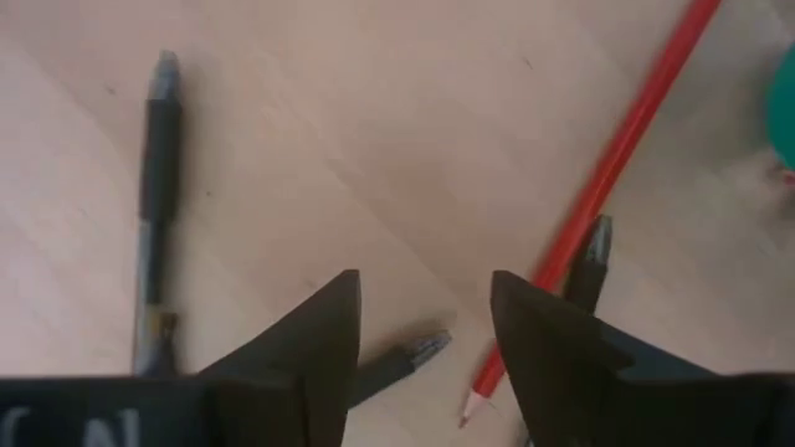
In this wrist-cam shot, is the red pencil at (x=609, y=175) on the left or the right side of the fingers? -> right
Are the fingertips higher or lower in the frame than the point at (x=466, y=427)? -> higher
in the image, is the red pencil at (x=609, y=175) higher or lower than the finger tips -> higher
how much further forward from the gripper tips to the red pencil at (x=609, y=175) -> roughly 4.0 cm
